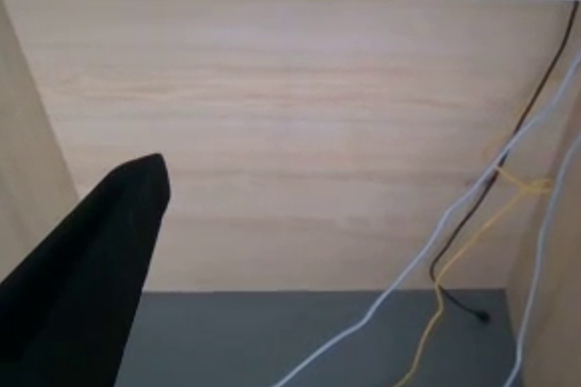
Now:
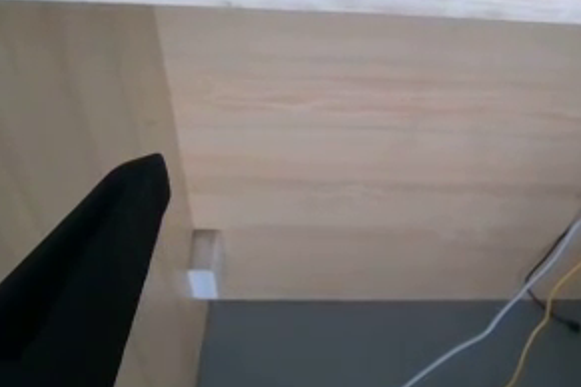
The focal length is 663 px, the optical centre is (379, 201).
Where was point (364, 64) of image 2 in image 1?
[222, 52]
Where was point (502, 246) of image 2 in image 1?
[401, 235]
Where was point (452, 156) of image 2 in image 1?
[330, 144]
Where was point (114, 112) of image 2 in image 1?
out of view
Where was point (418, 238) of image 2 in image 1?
[314, 227]
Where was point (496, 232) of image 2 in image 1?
[391, 221]
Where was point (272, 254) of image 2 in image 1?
[171, 244]
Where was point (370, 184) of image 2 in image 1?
[254, 173]
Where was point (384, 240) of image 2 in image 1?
[280, 230]
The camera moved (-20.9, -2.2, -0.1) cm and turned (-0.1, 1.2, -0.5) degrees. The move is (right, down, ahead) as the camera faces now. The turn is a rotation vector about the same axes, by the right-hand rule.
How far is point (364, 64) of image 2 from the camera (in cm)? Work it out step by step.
Same point in image 1: (222, 52)
Lens distortion: small
With the camera's turn undone = (222, 52) rotated by (0.1, -1.2, 0.5) degrees = (209, 49)
Parallax in x = 209 - 364 = -155 px
Pixels from centre = 209 - 379 = -170 px
Depth = (focal length * move right - pixels from centre * move ahead) / parallax = (663 * (-20.9) - (-170) * (-0.1)) / (-155) = (-13856.7 - 17) / (-155) = -13873.7 / (-155) = 89.5 cm
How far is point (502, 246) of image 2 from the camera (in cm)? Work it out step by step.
Same point in image 1: (401, 235)
Lens distortion: small
With the camera's turn undone = (401, 235) rotated by (0.1, -1.2, 0.5) degrees = (387, 234)
Parallax in x = 387 - 502 = -115 px
Pixels from centre = 387 - 379 = 8 px
Depth = (focal length * move right - pixels from centre * move ahead) / parallax = (663 * (-20.9) - 8 * (-0.1)) / (-115) = (-13856.7 - (-0.8)) / (-115) = -13855.9 / (-115) = 120.5 cm
